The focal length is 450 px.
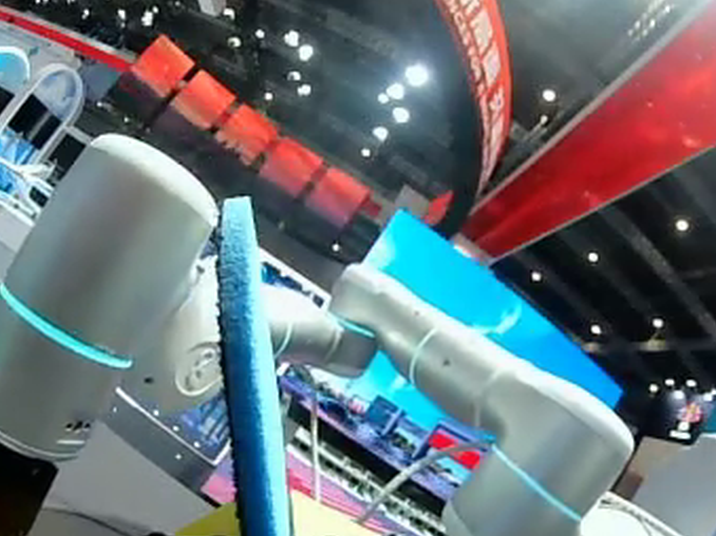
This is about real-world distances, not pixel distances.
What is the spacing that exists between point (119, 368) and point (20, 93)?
21.417ft

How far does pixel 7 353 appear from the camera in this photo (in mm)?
178

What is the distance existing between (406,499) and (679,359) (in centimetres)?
694.4

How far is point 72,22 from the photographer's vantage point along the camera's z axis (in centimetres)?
642.2

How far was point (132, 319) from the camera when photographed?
21.8cm

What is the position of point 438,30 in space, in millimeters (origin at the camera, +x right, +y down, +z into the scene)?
(988, -2736, 4576)

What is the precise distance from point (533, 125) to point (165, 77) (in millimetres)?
5551

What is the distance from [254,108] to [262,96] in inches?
10.36

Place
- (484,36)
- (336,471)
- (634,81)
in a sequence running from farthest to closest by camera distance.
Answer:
1. (484,36)
2. (634,81)
3. (336,471)

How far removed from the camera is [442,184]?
675.6 cm

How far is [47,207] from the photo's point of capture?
205mm

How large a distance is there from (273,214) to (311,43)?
263.7 cm

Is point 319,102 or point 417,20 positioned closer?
point 417,20

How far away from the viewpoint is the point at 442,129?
5.830m

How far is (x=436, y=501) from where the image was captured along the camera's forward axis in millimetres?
2400

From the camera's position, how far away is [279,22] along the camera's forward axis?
5.695m

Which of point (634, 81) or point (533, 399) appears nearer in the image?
point (533, 399)

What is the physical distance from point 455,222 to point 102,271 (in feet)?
22.521

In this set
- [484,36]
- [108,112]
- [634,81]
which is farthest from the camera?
[108,112]

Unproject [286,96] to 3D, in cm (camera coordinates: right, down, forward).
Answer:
(-108.8, -284.8, 690.7)

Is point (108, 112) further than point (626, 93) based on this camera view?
Yes

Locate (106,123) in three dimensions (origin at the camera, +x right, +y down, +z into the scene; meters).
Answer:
(-3.847, -2.445, 6.045)

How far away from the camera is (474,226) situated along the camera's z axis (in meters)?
6.721
